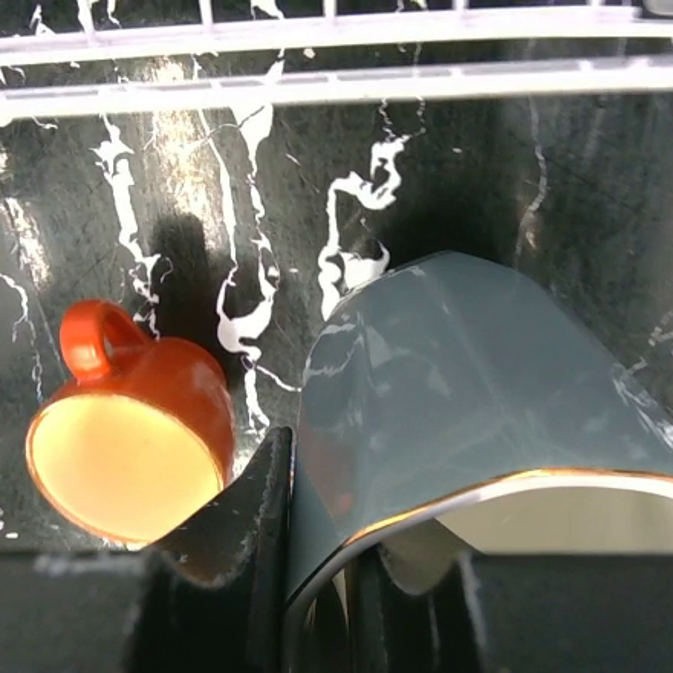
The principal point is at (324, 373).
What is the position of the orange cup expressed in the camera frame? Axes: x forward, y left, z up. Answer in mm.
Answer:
(180, 59, -22)
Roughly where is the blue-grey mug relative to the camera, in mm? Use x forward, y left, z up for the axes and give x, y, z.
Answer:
(94, -22, -6)
